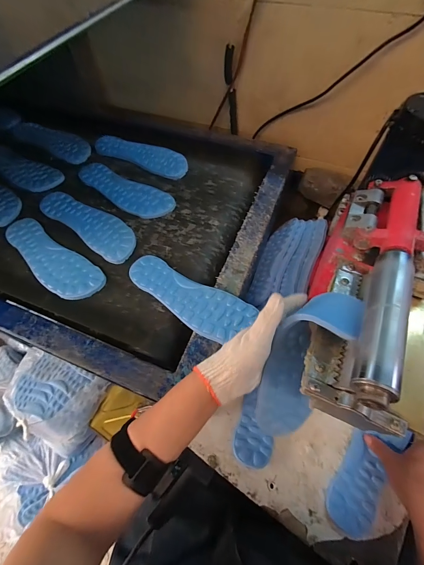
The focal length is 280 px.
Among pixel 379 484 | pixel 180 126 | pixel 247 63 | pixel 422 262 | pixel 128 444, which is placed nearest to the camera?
pixel 128 444

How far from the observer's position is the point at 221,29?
20.24 inches

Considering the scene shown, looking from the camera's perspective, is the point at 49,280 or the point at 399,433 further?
the point at 49,280

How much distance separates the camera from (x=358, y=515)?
0.390 meters

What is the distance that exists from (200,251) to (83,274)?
0.207 metres

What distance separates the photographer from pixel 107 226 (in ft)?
1.770

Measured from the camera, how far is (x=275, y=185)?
1.888 ft

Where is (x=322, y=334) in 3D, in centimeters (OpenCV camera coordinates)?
(12.7, 6.0, 32.0)

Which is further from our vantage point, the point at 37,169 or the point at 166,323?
the point at 37,169

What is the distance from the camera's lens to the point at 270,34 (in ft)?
1.639

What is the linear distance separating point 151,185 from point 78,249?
200 mm

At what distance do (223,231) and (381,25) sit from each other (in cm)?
40.5

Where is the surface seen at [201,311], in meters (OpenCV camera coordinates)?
(-0.016, 0.044, 0.431)

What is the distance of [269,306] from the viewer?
31.3cm

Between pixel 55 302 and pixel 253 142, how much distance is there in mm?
540

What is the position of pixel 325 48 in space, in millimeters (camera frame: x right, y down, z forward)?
(199, -409, 487)

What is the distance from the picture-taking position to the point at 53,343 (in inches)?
16.64

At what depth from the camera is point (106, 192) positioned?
58.4cm

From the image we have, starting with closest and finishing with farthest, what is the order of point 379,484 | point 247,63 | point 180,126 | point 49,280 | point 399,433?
1. point 399,433
2. point 379,484
3. point 49,280
4. point 247,63
5. point 180,126

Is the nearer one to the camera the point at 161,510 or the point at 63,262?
the point at 161,510

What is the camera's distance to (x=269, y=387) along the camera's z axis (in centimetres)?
34.7

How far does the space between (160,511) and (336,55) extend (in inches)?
28.54

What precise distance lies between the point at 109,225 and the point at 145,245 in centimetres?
8.7
